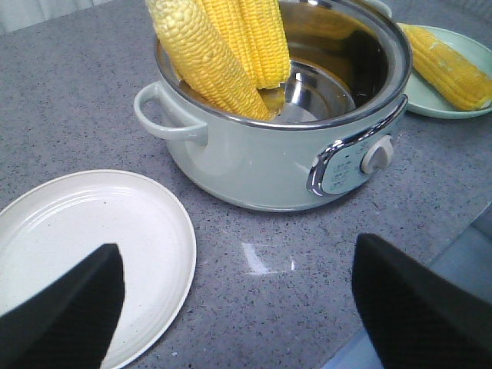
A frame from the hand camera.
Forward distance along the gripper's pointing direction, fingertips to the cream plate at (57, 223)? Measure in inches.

9.1 inches.

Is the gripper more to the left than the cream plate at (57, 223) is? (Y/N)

N.

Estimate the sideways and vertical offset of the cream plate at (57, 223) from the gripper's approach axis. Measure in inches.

6.8 inches left / 4.6 inches down.

